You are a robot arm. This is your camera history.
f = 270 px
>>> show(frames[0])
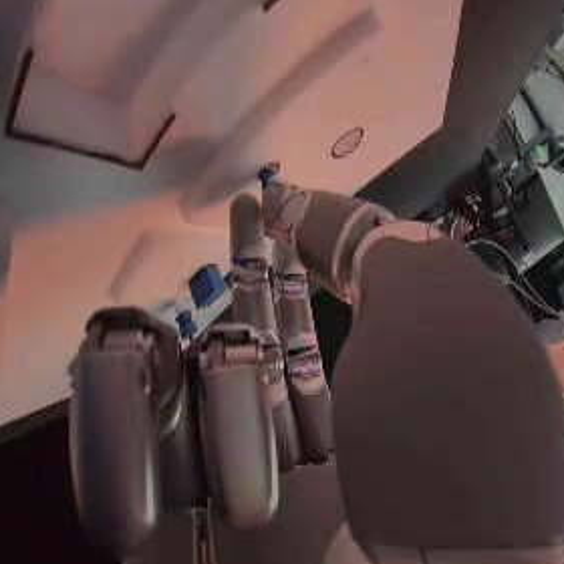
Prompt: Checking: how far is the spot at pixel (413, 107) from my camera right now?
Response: About 161 mm.

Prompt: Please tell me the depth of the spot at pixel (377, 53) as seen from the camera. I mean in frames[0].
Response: About 105 mm.

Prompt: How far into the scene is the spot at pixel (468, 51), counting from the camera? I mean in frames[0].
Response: About 126 mm.

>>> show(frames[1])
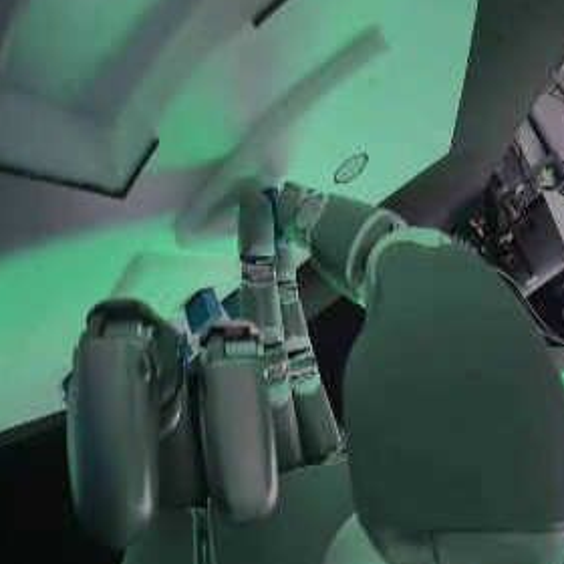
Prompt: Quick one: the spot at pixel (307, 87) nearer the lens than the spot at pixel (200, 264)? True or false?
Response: True.

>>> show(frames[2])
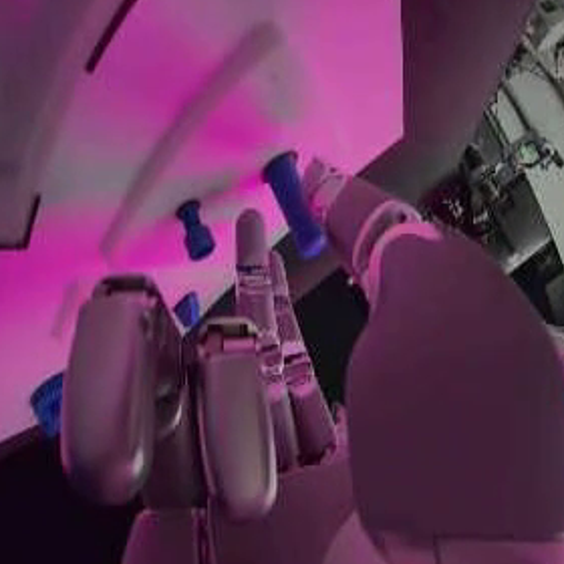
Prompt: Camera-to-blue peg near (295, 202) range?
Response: About 132 mm.

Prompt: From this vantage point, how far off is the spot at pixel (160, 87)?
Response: About 76 mm.

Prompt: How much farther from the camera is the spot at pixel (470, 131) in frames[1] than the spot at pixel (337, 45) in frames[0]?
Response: 99 mm.

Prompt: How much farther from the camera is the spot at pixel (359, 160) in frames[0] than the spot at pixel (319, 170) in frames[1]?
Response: 50 mm.

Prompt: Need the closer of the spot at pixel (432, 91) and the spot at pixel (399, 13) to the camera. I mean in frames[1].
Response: The spot at pixel (399, 13).

